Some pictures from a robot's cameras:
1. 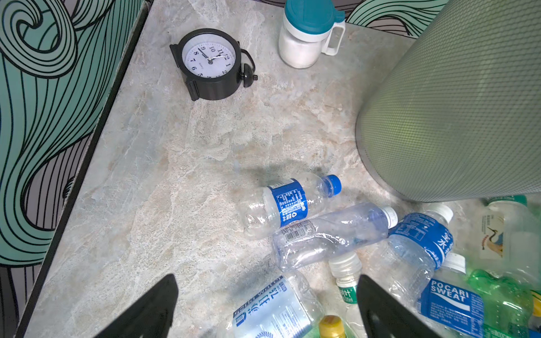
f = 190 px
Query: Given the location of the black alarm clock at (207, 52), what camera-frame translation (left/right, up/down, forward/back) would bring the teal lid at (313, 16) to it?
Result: 6.8 inches to the left, 1.6 inches down, 0.9 inches forward
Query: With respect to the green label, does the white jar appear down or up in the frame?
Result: up
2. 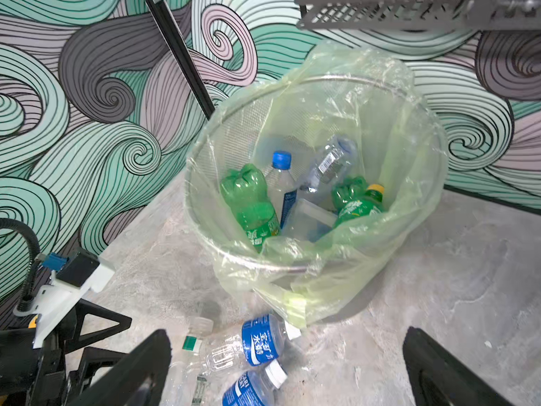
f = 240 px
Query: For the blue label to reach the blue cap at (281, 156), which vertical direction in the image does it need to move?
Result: up
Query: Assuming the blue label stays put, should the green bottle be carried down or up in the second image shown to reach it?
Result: down
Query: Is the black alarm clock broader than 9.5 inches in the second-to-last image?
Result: no
